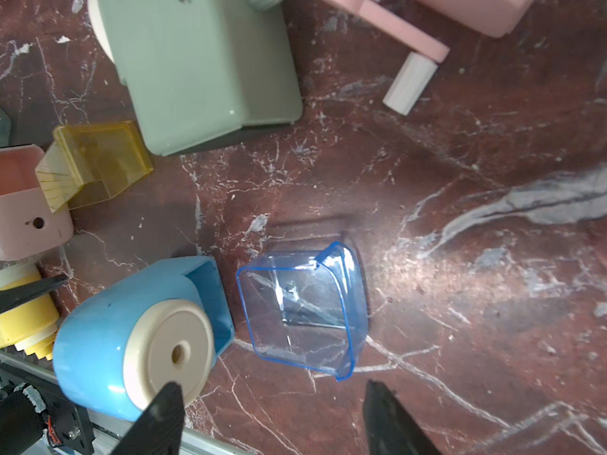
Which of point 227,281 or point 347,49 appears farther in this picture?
point 227,281

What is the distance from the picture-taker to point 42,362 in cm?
36.4

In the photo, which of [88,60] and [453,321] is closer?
[453,321]

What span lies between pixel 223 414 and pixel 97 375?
0.134m

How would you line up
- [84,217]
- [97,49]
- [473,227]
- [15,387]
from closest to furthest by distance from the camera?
[473,227] → [97,49] → [84,217] → [15,387]

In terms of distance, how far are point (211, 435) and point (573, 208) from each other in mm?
274

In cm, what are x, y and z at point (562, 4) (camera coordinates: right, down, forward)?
(8.4, -6.9, 11.2)

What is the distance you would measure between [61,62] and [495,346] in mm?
309

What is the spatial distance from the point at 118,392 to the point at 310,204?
0.392 feet

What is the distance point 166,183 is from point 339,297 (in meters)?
0.129

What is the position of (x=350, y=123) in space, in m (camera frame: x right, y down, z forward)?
(0.021, -0.045, 0.148)

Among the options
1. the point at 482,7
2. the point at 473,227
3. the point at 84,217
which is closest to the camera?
the point at 482,7

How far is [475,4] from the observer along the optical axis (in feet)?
0.297

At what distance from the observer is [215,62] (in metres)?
0.101

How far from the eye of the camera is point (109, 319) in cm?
14.3

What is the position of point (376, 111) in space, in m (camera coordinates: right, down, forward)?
(0.031, -0.048, 0.142)

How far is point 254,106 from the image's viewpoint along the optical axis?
110 mm

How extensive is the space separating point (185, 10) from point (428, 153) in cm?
10.6

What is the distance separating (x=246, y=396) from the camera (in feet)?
0.751

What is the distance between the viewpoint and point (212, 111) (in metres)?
0.107

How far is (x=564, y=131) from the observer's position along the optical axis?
0.122 m

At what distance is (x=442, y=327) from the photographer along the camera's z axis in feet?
0.523

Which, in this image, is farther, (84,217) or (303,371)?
(84,217)
